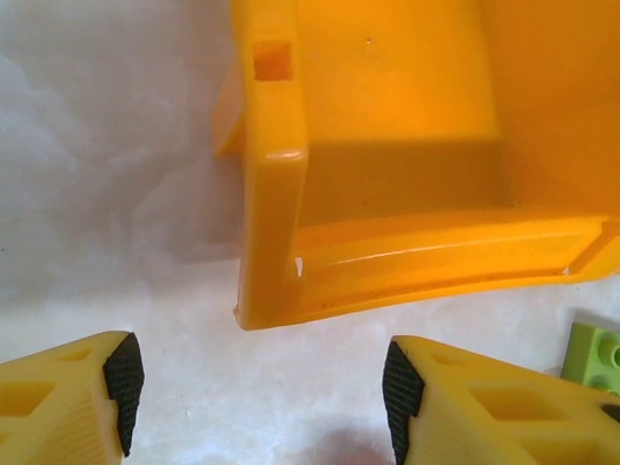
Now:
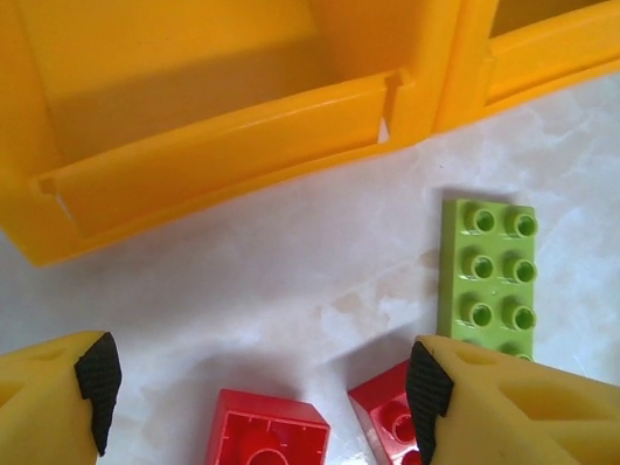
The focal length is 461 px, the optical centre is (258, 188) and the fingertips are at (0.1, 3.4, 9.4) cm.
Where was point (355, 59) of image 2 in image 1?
[550, 182]
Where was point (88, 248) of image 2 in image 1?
[299, 322]
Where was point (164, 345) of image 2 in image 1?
[302, 409]
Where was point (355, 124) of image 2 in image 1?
[554, 254]
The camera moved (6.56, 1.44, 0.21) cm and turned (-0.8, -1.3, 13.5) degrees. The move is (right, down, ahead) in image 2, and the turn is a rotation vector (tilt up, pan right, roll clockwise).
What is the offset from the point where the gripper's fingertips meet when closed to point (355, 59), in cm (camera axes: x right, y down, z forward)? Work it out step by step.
In image 1: (550, 182)
Lens distortion: small
Without the rotation = (550, 182) rotated by (0.8, 1.3, -13.5) degrees = (555, 105)
Disparity in x = 555 - 355 = 200 px
Pixels from centre = 555 - 258 = 297 px
Depth = (focal length * move right - pixels from centre * move ahead) / disparity = (461 * 6.56 - 297 * 0.21) / 200 = (3024.16 - 62.37) / 200 = 2961.79 / 200 = 14.8 cm
Right of the camera = (x - centre x) * depth / focal length = (355 - 258) * 14.8 / 461 = 3.1 cm
Down from the camera = (y - centre y) * depth / focal length = (59 - 188) * 14.8 / 461 = -4.1 cm
From the fingertips = (right, down, depth) - fingertips = (3.1, -4.1, 14.8) - (0.1, 3.4, 9.4) = (3.0, -7.5, 5.4) cm
Would the fingertips close on that exact spot? no
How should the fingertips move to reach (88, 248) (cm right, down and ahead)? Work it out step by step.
In image 1: (299, 322)
Lens distortion: small
Without the rotation = (299, 322) rotated by (0.8, 1.3, -13.5) degrees = (339, 301)
Disparity in x = 339 - 88 = 251 px
Pixels from centre = 339 - 258 = 81 px
Depth = (focal length * move right - pixels from centre * move ahead) / disparity = (461 * 6.56 - 81 * 0.21) / 251 = (3024.16 - 17.01) / 251 = 3007.15 / 251 = 12.0 cm
Right of the camera = (x - centre x) * depth / focal length = (88 - 258) * 12.0 / 461 = -4.4 cm
Down from the camera = (y - centre y) * depth / focal length = (248 - 188) * 12.0 / 461 = 1.6 cm
From the fingertips = (right, down, depth) - fingertips = (-4.4, 1.6, 12.0) - (0.1, 3.4, 9.4) = (-4.5, -1.8, 2.6) cm
Would the fingertips close on that exact spot? no
